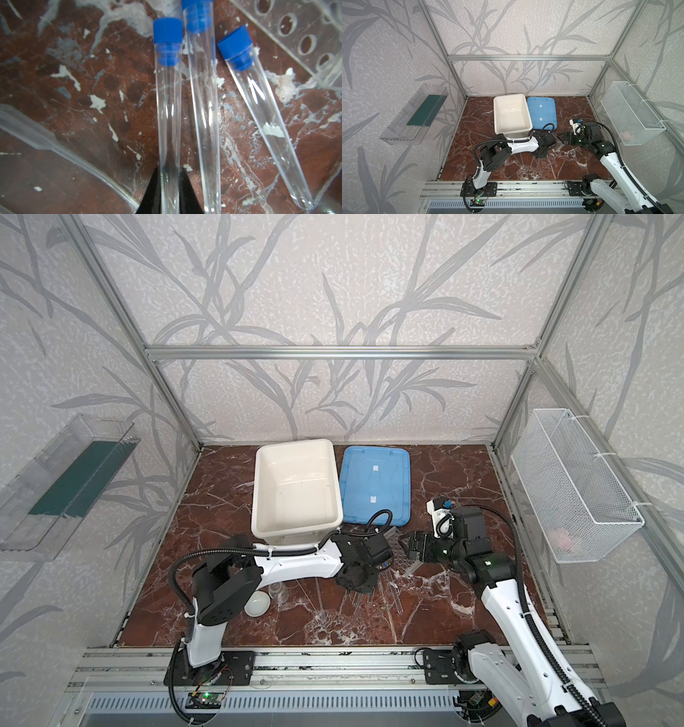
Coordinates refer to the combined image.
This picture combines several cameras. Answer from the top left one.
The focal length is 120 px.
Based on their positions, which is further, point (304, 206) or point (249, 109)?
point (304, 206)

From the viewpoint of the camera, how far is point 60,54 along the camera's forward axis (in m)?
0.070

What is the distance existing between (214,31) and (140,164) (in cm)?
10.2

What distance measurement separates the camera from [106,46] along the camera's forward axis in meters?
0.071

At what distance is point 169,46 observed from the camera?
69mm

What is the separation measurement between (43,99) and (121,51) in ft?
0.189

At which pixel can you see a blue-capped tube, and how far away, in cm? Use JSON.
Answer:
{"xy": [168, 111], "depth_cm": 8.3}

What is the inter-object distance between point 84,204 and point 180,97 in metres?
0.115

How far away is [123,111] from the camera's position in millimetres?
82

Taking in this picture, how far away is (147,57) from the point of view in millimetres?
74

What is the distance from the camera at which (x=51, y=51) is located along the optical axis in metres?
0.069

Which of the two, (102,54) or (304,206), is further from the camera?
(304,206)

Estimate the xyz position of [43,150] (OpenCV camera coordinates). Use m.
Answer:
(-0.089, 0.029, 0.084)

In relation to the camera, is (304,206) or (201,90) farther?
(304,206)

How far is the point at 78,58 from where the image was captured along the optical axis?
2.80 inches

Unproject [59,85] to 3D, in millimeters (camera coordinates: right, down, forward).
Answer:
(-69, -12, 74)

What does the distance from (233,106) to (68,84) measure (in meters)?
0.111

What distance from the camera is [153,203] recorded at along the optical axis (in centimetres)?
6.2
